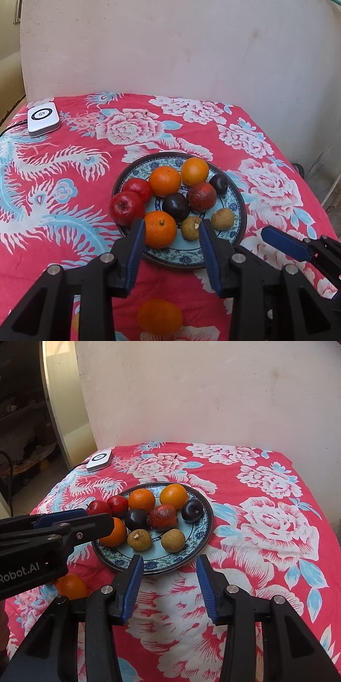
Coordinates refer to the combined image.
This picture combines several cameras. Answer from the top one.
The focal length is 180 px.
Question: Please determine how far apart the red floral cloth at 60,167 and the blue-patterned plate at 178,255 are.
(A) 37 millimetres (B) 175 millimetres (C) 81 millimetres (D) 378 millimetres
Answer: B

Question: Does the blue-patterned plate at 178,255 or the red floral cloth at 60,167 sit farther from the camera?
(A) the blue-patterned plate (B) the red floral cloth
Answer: B

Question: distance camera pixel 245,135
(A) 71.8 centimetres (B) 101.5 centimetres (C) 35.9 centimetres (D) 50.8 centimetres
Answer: C

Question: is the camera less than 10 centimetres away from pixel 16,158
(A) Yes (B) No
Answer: B

